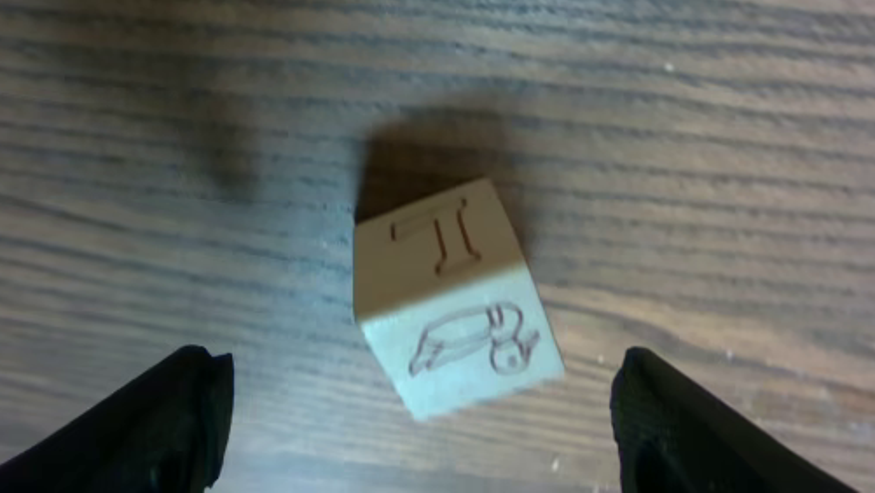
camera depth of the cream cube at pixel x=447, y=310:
4 inches
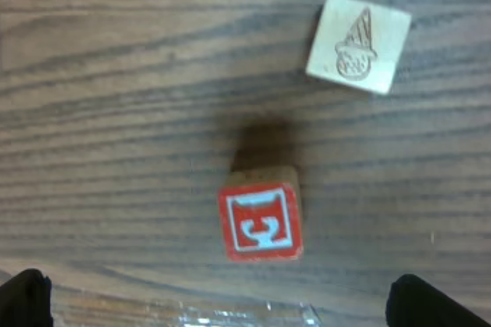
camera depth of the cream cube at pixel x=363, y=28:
6 inches
